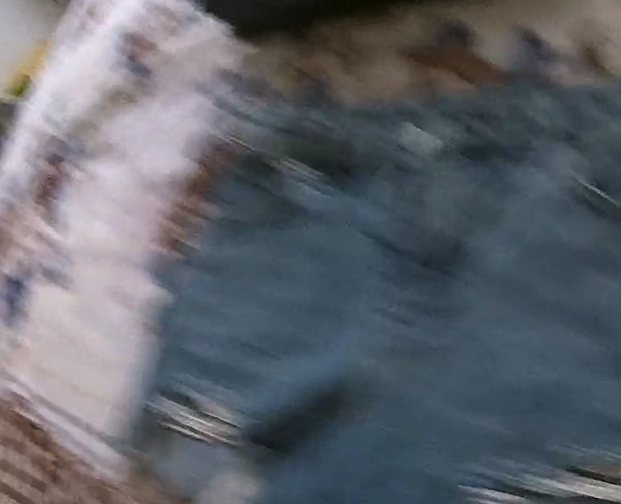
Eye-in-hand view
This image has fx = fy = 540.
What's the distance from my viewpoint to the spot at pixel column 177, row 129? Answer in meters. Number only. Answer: 0.478
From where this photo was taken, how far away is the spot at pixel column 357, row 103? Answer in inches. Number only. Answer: 13.7
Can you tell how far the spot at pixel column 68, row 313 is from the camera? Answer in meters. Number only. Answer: 0.495
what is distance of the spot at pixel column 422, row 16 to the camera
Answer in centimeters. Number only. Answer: 35.0
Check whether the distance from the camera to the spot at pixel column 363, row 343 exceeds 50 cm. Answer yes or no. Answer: No
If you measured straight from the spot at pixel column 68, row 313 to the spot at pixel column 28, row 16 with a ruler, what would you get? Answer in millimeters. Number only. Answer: 1858
